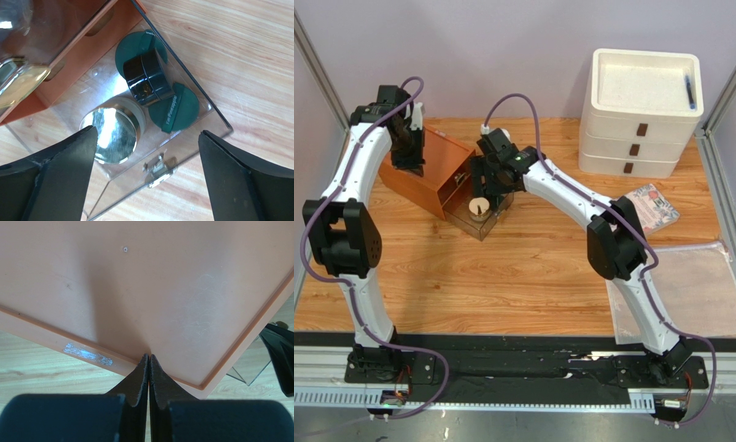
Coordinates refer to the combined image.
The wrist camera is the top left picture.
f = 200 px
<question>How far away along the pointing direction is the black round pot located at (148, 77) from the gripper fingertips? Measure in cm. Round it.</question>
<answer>4 cm.</answer>
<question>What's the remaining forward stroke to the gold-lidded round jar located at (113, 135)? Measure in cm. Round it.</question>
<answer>1 cm.</answer>
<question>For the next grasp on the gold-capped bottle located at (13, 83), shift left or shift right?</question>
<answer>Left.</answer>
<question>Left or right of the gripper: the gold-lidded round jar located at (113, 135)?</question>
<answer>Left.</answer>
